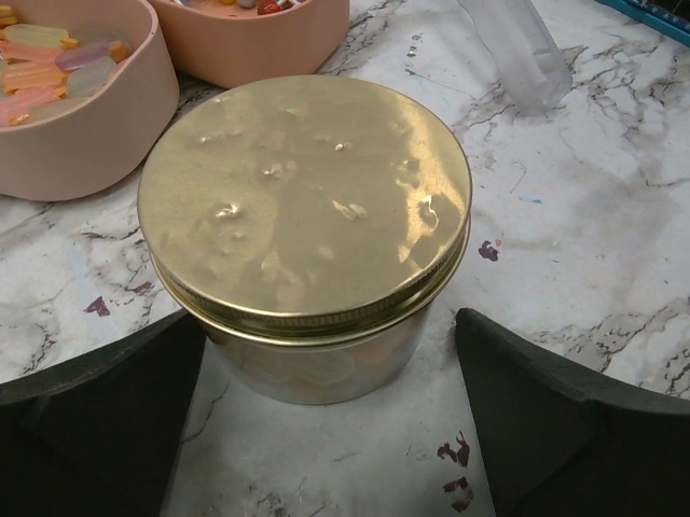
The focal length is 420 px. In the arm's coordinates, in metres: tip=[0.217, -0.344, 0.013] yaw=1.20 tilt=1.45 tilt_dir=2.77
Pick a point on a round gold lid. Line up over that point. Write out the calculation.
Round gold lid: at (307, 199)
Spot straight below the gripper: (329, 317)
Offset right in the image ≈ -0.004 m
Offset up in the image ≈ 0.000 m
Image right, in the arm's axes = (cos(yaw), sin(yaw)) = (cos(1.20), sin(1.20)) = (0.362, 0.932)
Image up, in the arm's axes = (-sin(yaw), cos(yaw)) = (-0.932, 0.362)
Move = offset right × image right + offset up × image up = -0.004 × (0.362, 0.932) + 0.000 × (-0.932, 0.362) = (-0.001, -0.004) m
New position = tip + move = (0.217, -0.344) + (-0.001, -0.004) = (0.216, -0.348) m
Distance to move = √((-0.001)² + (-0.004)²) = 0.004 m
Lined up before moving (within 0.02 m)? 0.004 < 0.02, so yes
